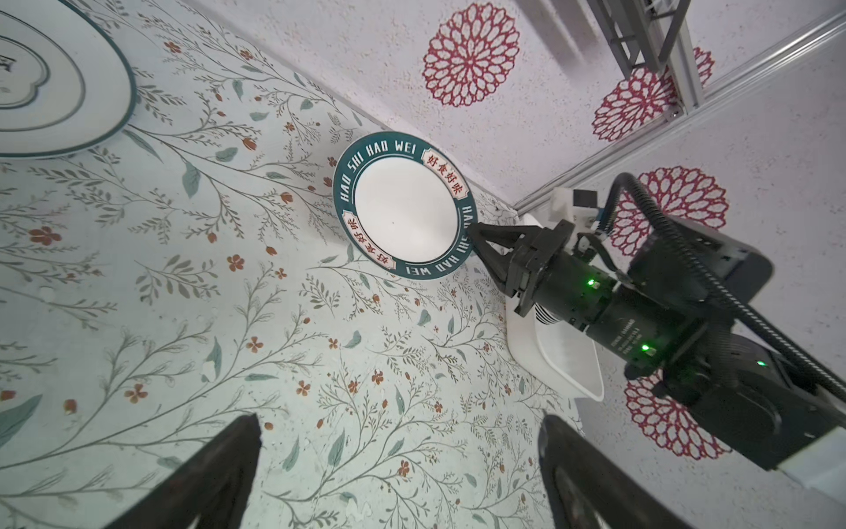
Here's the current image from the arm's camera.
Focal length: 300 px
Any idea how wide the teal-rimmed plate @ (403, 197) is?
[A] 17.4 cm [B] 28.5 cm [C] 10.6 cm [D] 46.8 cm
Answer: A
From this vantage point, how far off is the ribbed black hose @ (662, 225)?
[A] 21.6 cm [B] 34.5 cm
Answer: A
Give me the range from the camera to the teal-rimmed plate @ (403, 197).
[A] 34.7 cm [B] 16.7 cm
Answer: A
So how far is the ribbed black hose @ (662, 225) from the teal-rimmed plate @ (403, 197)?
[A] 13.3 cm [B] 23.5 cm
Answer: B
